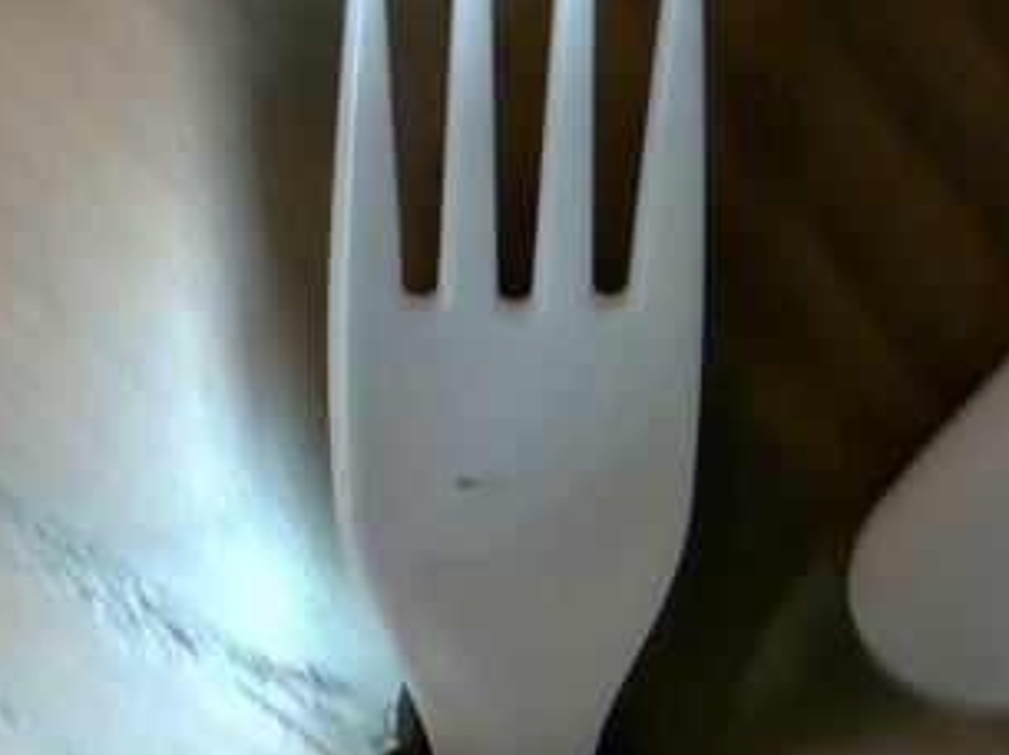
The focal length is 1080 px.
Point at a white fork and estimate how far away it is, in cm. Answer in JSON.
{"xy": [507, 402], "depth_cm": 7.2}
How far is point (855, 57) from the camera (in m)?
0.066
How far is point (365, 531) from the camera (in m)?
0.076
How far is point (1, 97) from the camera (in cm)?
7.2
